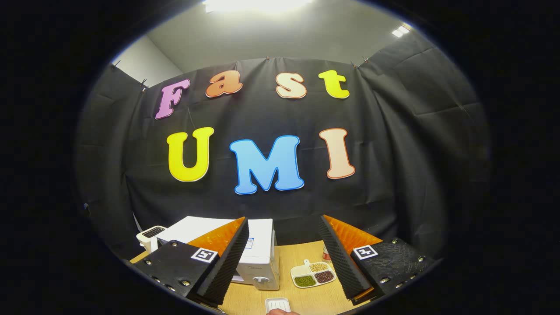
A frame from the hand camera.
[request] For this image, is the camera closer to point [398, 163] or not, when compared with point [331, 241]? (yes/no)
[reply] no
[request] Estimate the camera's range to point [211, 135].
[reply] 65.3 centimetres
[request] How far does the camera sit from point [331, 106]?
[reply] 74.2 centimetres
